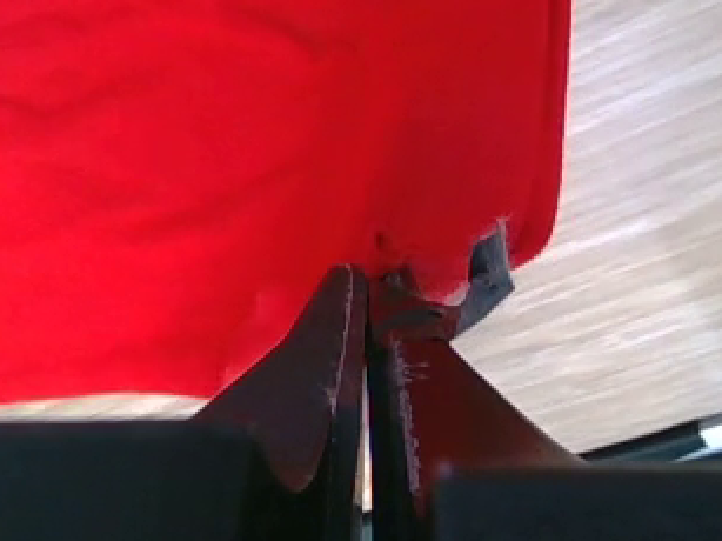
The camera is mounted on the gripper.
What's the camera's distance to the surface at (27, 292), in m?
The z-distance from the camera to the surface at (27, 292) is 0.298 metres.
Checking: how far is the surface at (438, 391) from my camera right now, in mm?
Looking through the camera, the surface at (438, 391) is about 95 millimetres away.
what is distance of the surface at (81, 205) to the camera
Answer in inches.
From the lens, the surface at (81, 205) is about 10.8 inches away.
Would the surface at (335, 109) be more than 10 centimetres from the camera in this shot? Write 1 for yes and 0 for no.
1
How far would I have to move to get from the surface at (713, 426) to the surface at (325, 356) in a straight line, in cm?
Going straight from the surface at (713, 426) to the surface at (325, 356) covers 20.9 centimetres.
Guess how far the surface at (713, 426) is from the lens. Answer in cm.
The z-distance from the camera to the surface at (713, 426) is 27.8 centimetres.
